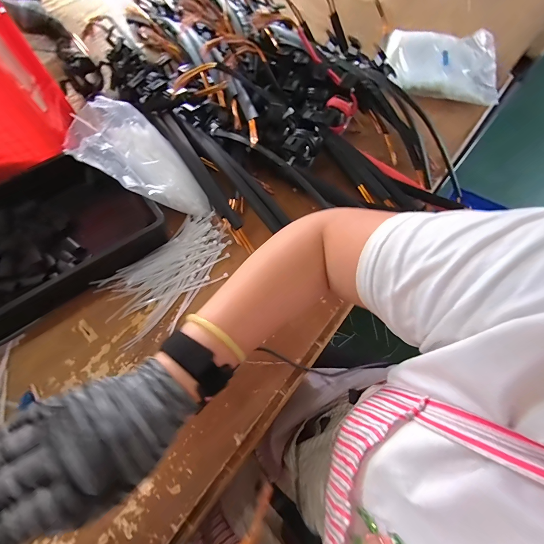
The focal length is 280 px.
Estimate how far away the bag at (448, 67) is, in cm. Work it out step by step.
Edge pixels: (386, 61), (496, 61)
Real size ≈ 25.0 cm
Size in pixels = 496 - 386 = 110 px
Distance from the camera = focal length × real size / size in pixels = 280 × 25.0 / 110 = 63.6 cm
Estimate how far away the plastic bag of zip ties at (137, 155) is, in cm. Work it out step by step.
Edge pixels: (70, 126), (211, 207)
Real size ≈ 26.6 cm
Size in pixels = √((211 - 70)² + (207 - 126)²) = 163 px
Distance from the camera = focal length × real size / size in pixels = 280 × 26.6 / 163 = 45.7 cm
